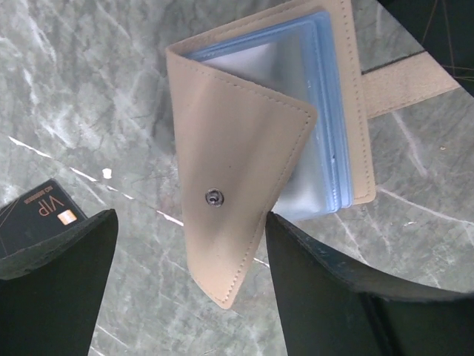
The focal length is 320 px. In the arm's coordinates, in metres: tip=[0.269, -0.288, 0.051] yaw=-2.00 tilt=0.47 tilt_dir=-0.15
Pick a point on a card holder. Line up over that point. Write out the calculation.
Card holder: at (240, 147)
Where the gripper would land: (192, 211)
Offset right in the picture ≈ 0.021 m
Offset up in the picture ≈ 0.034 m
Picture right, in the arm's axes = (cos(yaw), sin(yaw)) = (cos(-2.00), sin(-2.00)) = (-0.416, -0.909)
Picture up, in the arm's axes = (-sin(yaw), cos(yaw)) = (0.909, -0.416)
Move = offset right · picture right + offset up · picture up = 0.021 · (-0.416, -0.909) + 0.034 · (0.909, -0.416) = (0.022, -0.033) m
New position = tip + move = (0.269, -0.288) + (0.022, -0.033) = (0.291, -0.321) m
Distance to move = √(0.022² + (-0.033)²) = 0.040 m
Lined up already (within 0.02 m)? 0.040 ≥ 0.02, so no
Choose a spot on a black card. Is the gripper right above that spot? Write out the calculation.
Black card: at (41, 214)
Where the gripper would land: (192, 211)
Offset right in the picture ≈ -0.108 m
Offset up in the picture ≈ -0.033 m
Picture right, in the arm's axes = (cos(yaw), sin(yaw)) = (cos(-2.00), sin(-2.00)) = (-0.416, -0.909)
Picture up, in the arm's axes = (-sin(yaw), cos(yaw)) = (0.909, -0.416)
Move = offset right · picture right + offset up · picture up = -0.108 · (-0.416, -0.909) + (-0.033) · (0.909, -0.416) = (0.015, 0.112) m
New position = tip + move = (0.269, -0.288) + (0.015, 0.112) = (0.284, -0.176) m
Distance to move = √(0.015² + 0.112²) = 0.113 m
Lined up (within 0.02 m)? 0.113 ≥ 0.02, so no
